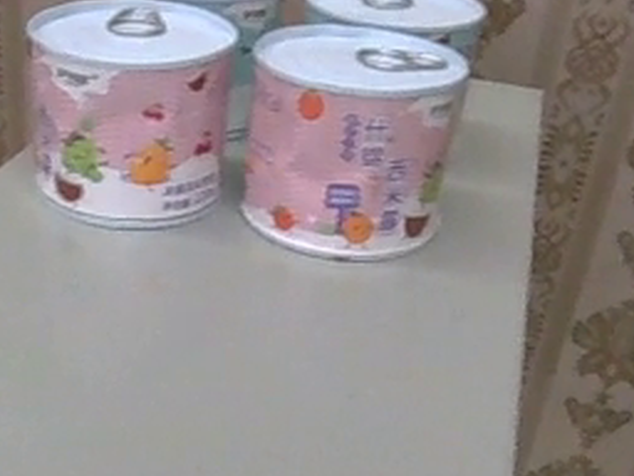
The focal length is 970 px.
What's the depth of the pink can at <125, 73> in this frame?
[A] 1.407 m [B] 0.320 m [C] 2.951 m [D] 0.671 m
B
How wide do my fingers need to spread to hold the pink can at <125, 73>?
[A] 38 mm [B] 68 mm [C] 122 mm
B
